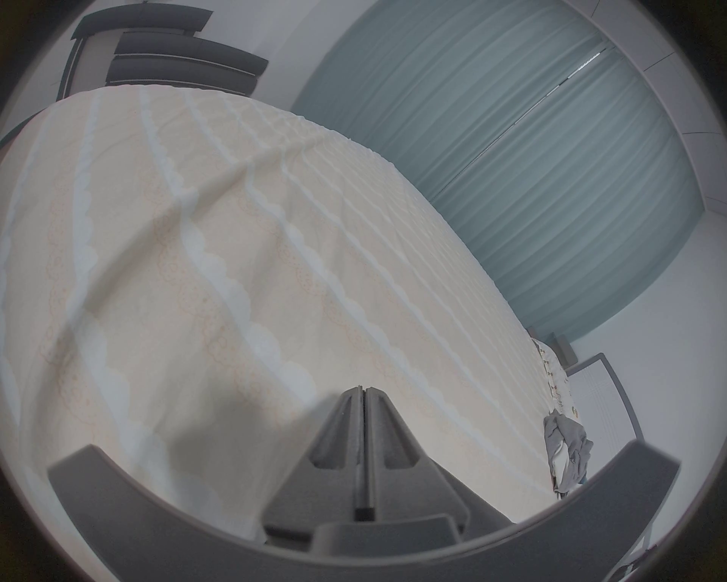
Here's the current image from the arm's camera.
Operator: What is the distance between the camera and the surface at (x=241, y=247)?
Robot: About 11.9cm.
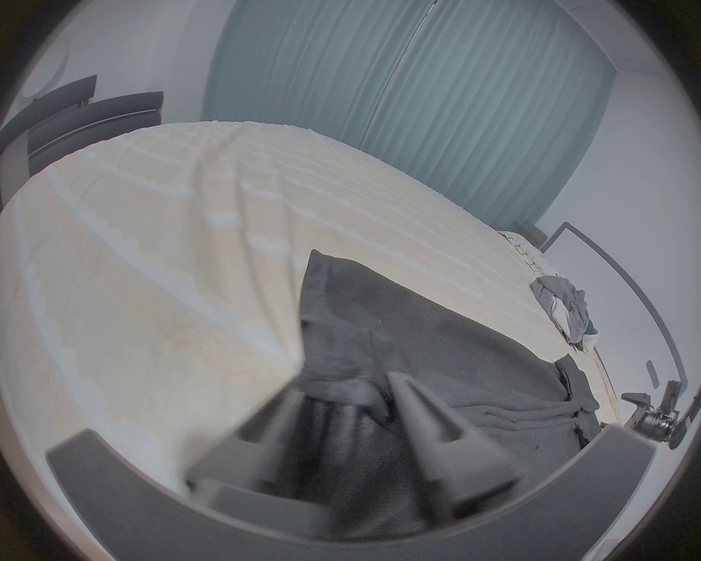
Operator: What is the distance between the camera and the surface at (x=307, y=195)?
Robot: About 23.5cm.
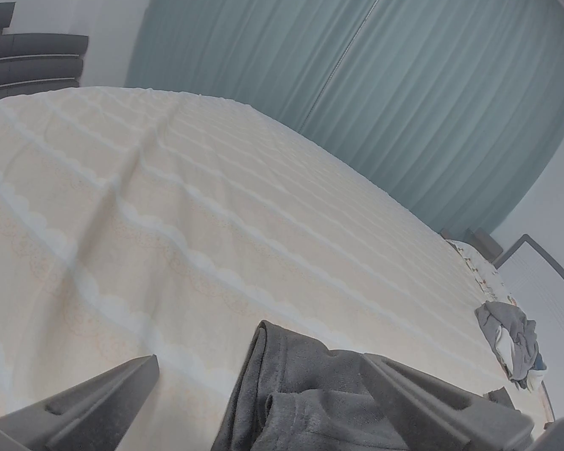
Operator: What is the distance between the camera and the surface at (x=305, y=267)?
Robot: About 23.9cm.
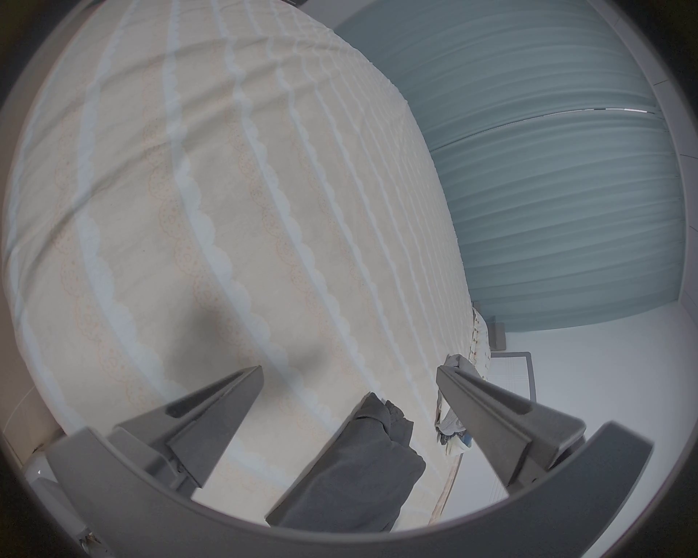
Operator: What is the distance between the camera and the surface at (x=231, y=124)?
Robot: About 12.8cm.
